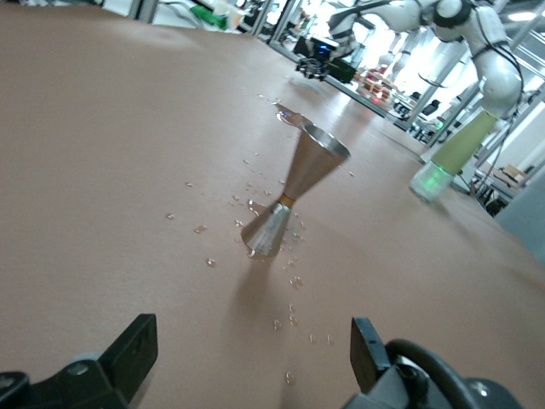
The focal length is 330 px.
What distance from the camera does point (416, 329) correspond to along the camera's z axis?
13.34 inches

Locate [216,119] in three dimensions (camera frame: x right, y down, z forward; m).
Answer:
(-0.092, -0.139, 0.519)

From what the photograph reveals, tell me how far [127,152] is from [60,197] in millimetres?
100

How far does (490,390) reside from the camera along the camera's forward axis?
0.09 m

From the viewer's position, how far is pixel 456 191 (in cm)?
116.1

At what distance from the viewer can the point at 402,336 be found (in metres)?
0.32

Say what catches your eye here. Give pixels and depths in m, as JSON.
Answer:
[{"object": "jigger", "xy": [289, 192], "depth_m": 0.284}]

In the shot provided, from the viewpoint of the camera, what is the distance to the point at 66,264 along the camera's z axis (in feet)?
0.65

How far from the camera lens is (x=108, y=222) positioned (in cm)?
24.2

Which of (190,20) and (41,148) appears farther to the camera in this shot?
(190,20)

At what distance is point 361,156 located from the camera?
0.83m

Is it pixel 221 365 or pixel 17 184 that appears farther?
pixel 17 184

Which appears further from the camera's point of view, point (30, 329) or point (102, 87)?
point (102, 87)

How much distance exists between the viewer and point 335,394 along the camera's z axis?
224mm

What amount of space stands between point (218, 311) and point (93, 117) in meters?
0.25

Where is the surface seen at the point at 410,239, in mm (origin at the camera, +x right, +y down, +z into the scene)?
(223, 51, 541)

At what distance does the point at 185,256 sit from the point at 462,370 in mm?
290

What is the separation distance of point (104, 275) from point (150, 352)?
0.08m
